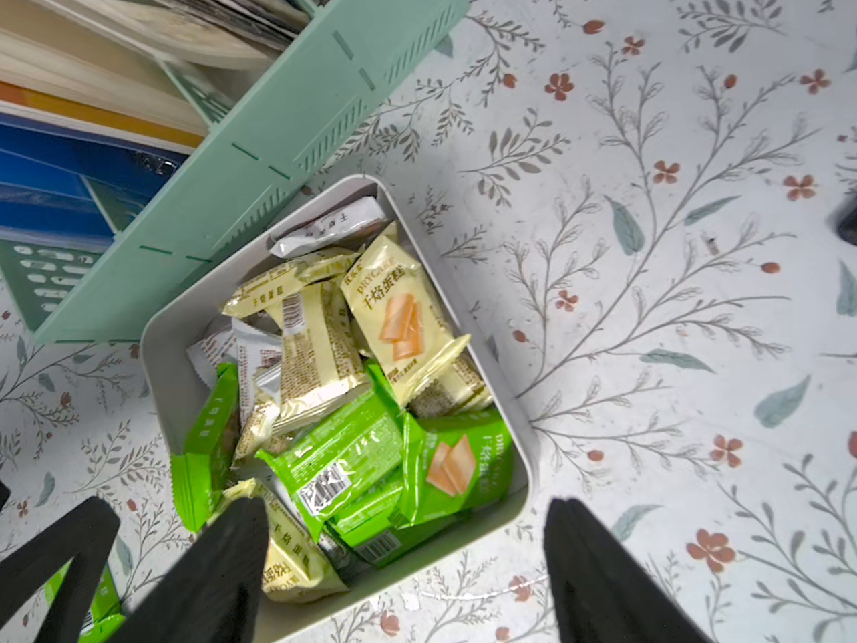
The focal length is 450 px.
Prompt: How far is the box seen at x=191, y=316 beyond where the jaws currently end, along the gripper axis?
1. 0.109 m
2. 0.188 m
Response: 2. 0.188 m

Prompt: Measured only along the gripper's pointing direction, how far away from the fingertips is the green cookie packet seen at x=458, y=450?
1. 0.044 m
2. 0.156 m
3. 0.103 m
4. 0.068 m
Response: 3. 0.103 m

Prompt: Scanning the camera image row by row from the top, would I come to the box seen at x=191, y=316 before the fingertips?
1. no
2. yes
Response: 2. yes

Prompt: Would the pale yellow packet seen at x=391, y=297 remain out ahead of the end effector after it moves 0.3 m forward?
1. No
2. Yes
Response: 1. No

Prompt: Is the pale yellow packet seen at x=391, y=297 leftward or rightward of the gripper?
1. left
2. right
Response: 1. left

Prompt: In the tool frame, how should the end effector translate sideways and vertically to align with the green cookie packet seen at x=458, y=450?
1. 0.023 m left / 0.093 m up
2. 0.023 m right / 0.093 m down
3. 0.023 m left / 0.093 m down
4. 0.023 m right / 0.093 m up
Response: 2. 0.023 m right / 0.093 m down

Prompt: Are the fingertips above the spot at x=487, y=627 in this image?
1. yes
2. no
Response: 1. yes

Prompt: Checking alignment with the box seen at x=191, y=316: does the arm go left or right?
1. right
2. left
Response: 2. left

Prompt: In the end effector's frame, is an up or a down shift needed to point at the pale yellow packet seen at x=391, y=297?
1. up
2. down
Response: 2. down

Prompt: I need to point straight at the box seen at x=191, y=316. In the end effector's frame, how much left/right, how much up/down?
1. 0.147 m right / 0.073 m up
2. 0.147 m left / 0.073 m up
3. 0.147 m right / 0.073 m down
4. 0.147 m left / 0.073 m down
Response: 4. 0.147 m left / 0.073 m down

